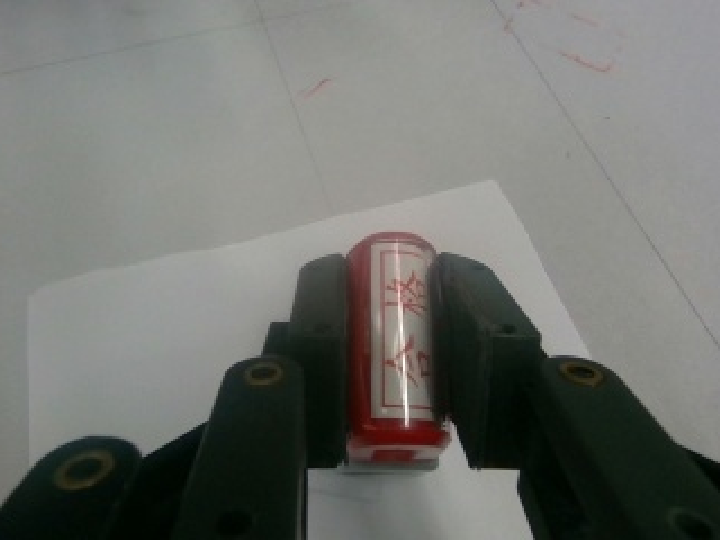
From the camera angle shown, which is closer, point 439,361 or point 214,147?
point 439,361

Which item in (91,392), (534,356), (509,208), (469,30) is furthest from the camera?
(469,30)

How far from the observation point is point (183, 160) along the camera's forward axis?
6.31 inches

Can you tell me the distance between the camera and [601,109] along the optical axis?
176 millimetres

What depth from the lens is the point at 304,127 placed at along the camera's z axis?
0.552 ft

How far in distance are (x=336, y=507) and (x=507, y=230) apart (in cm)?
9.3

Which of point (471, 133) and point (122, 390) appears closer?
point (122, 390)

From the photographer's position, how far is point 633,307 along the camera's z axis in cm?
14.4

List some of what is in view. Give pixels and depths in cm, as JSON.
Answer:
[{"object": "red stamp", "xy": [397, 338], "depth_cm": 7.5}]

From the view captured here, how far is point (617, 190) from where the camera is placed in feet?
0.530

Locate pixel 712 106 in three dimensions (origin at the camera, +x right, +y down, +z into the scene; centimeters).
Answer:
(12.7, -5.9, 17.9)

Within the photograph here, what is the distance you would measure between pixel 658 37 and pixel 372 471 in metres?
0.195

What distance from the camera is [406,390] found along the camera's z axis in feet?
0.238

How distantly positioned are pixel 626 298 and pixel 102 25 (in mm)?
210

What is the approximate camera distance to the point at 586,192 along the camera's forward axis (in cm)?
16.1

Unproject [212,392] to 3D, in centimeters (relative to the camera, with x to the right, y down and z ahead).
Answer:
(-3.9, 3.3, 12.9)

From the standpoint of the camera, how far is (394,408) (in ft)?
0.235

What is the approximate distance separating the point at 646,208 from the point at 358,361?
5.09 inches
